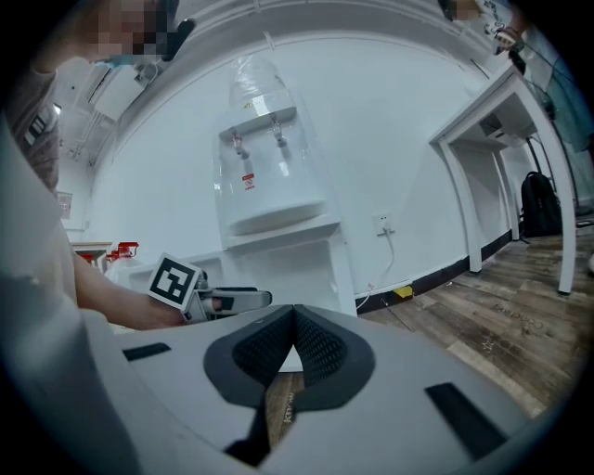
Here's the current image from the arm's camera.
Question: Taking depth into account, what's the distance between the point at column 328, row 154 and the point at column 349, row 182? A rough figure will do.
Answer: About 0.17 m.

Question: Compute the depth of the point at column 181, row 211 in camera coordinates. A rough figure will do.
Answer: About 0.67 m.

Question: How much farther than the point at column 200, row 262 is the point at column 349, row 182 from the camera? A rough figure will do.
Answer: About 0.26 m.

